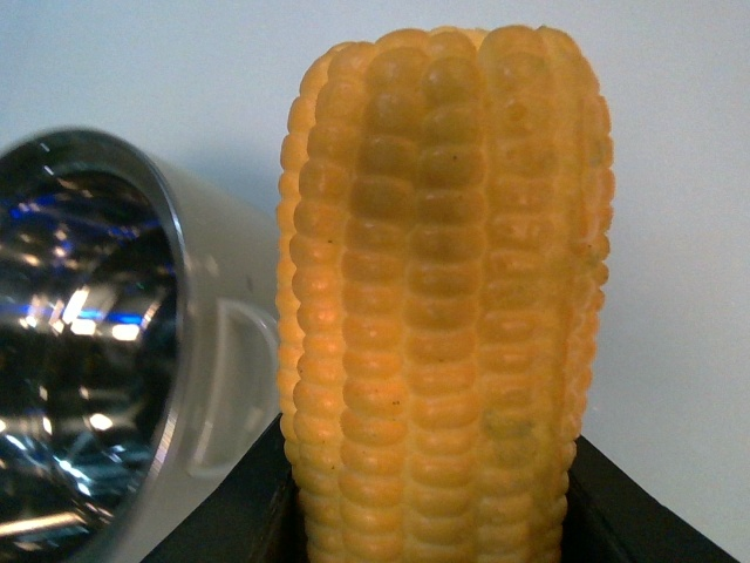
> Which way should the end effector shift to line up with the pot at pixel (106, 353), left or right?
Left, that's it.
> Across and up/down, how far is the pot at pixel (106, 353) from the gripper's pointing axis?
You'd move 19.8 cm to the left and 13.4 cm down.
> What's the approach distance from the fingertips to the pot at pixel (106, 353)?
I'd say 18.2 cm.
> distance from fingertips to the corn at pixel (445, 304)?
About 4.4 cm from the corn at pixel (445, 304).
